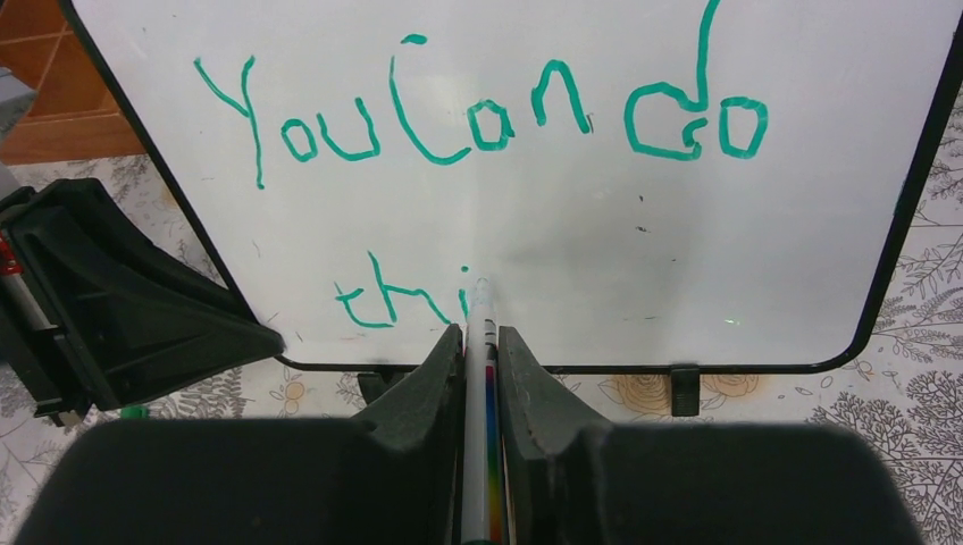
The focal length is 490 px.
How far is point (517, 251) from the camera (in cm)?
20.6
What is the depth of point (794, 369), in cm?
22.0
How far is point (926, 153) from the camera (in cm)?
15.8
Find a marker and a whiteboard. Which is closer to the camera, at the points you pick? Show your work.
Marker: pixel (483, 522), depth ≈ 8.3 cm
Whiteboard: pixel (636, 158), depth ≈ 17.4 cm
Compare the depths: 8.3 < 17.4
Closer to the camera: marker
